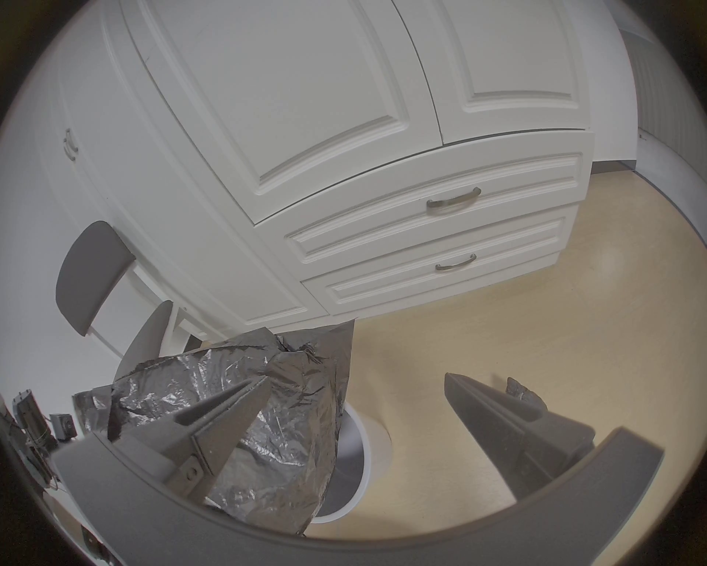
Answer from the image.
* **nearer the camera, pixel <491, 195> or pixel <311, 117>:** Pixel <311, 117>
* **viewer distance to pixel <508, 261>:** 0.444 metres
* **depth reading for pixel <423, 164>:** 0.278 metres
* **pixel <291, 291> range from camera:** 0.538 metres
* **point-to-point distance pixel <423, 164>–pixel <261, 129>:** 0.277 metres
